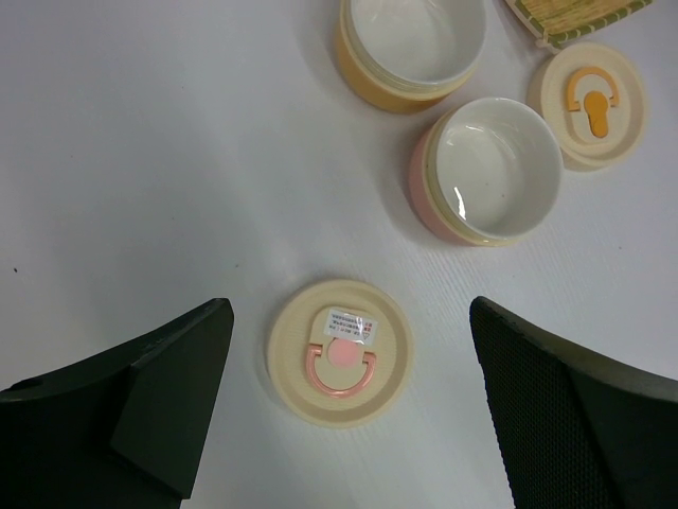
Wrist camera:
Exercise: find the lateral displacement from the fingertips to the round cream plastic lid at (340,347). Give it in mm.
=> 5 mm to the left
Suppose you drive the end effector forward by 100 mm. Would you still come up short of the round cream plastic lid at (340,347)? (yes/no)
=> no
